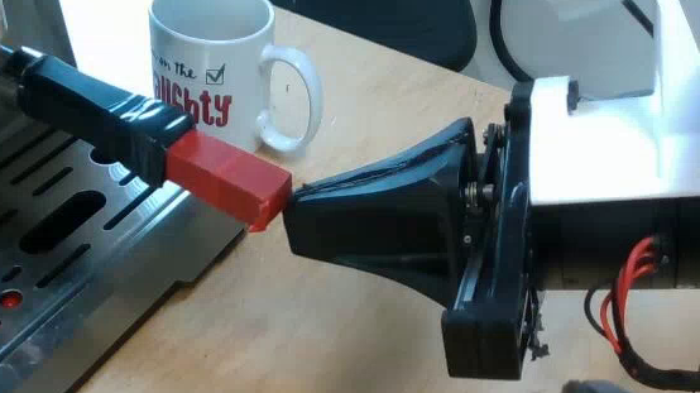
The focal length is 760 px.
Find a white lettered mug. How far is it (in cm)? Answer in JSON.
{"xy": [215, 52], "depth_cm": 47.0}
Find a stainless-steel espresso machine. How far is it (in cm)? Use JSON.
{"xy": [36, 241], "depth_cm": 39.4}
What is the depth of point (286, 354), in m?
0.426
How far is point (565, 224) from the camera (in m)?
0.230
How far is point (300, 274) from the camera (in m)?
0.470
